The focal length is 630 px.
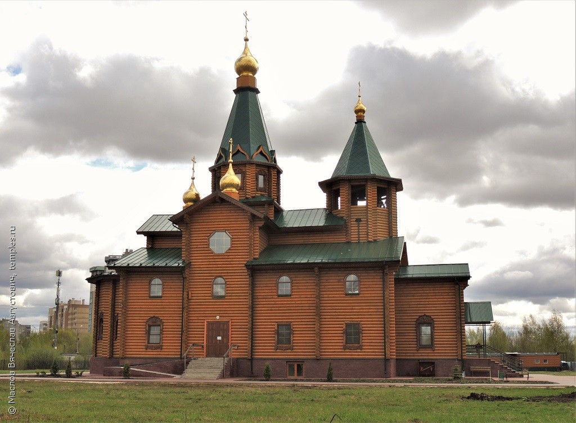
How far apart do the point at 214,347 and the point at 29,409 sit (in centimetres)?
1626

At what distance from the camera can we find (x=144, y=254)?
3703cm

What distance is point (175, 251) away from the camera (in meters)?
37.2

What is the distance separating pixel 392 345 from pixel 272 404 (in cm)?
1430

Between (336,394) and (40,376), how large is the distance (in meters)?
17.7

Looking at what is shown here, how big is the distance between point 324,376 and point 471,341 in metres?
53.0

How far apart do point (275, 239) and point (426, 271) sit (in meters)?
8.79

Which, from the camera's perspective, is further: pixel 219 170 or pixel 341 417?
pixel 219 170

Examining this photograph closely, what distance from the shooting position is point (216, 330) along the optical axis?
3341 centimetres

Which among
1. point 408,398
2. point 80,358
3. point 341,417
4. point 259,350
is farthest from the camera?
point 80,358

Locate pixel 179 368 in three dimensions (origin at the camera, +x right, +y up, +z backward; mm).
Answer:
(-5564, -8078, -32250)

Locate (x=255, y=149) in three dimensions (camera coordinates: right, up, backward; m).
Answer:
(-2.05, 3.83, -39.03)

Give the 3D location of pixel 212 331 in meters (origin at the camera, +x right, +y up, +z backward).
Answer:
(-4.00, -6.39, -33.41)

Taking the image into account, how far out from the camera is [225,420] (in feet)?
51.6

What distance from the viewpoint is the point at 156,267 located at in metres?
34.5

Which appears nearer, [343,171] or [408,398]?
[408,398]

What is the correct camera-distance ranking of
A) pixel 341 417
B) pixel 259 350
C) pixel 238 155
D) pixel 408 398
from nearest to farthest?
pixel 341 417
pixel 408 398
pixel 259 350
pixel 238 155

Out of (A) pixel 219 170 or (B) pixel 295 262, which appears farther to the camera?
(A) pixel 219 170

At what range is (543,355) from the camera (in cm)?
4903

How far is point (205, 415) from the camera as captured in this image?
16.6m

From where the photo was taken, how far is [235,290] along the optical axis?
3359 centimetres

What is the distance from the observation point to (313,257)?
33.3 metres

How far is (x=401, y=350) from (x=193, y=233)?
13.0 metres
